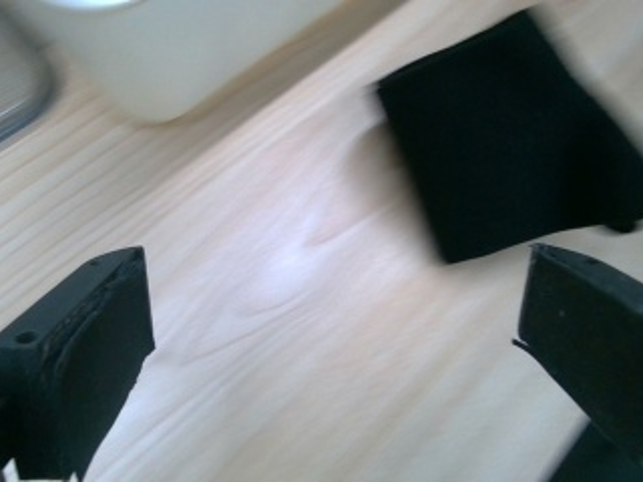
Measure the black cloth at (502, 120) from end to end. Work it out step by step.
True size ≈ 8.2 cm
Endpoints: (465, 40), (554, 229)
Size in the image = √((554 − 465)² + (229 − 40)²) = 209 px
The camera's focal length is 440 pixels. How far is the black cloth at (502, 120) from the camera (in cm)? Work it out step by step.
Distance = focal length × true size / size in the image = 440 × 8.2 / 209 = 17.3 cm
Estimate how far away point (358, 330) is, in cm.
18.3
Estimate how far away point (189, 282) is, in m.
0.188
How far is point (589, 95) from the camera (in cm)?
16.3
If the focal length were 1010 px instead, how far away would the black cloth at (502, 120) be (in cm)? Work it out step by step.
Distance = focal length × true size / size in the image = 1010 × 8.2 / 209 = 39.6 cm
